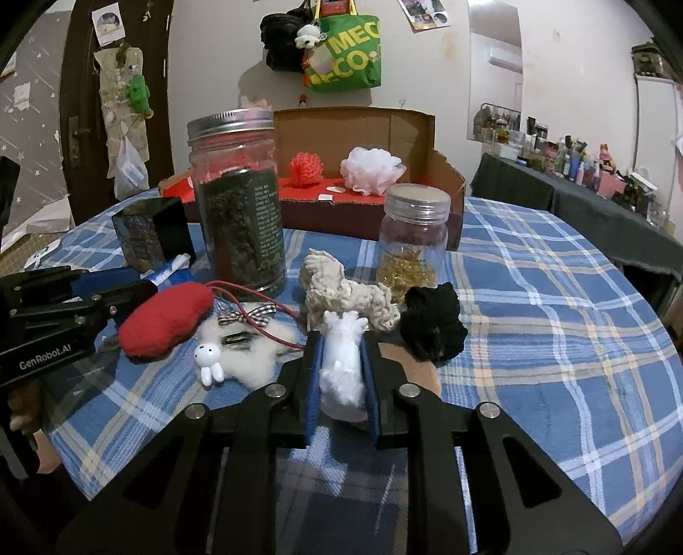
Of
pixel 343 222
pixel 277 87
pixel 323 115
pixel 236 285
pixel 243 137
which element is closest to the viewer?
pixel 243 137

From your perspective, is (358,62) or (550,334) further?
(358,62)

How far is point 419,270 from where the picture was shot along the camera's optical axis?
15.8 centimetres

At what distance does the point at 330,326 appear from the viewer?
11.8 cm

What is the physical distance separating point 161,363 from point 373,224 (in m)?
0.208

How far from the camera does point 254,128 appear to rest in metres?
0.126

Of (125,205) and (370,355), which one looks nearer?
(370,355)

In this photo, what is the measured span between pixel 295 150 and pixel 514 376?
495 millimetres

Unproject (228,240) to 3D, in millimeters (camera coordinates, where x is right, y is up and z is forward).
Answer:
(-69, 20, 155)

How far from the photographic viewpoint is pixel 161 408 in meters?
0.101

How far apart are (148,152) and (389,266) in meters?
1.703

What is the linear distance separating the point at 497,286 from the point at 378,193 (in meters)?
0.246

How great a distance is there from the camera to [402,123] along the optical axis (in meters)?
0.407

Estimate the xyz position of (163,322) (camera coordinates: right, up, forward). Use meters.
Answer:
(-0.103, -0.030, 0.127)

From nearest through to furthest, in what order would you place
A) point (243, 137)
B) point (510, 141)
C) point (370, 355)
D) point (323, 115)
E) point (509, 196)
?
point (370, 355) < point (243, 137) < point (323, 115) < point (509, 196) < point (510, 141)

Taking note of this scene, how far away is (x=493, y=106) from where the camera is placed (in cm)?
95.0

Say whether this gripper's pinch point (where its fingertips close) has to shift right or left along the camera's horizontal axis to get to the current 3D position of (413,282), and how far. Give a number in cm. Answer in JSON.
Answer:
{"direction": "right", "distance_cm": 4.6}

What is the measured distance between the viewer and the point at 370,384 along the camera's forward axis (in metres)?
0.081

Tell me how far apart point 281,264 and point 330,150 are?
351 millimetres

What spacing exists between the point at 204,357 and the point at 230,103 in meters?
1.546

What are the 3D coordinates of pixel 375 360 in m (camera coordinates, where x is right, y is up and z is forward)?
(0.013, -0.032, 0.092)

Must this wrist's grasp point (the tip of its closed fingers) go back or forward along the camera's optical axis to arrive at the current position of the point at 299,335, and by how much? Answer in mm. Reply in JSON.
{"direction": "forward", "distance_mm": 22}

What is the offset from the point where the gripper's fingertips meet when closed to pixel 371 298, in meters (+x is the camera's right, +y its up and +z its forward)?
(0.016, 0.023, 0.007)

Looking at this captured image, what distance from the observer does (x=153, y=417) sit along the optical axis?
3.78 inches

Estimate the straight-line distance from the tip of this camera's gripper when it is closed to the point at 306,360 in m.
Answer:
0.041

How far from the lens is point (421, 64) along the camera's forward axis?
92.2cm

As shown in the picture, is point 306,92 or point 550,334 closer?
point 550,334
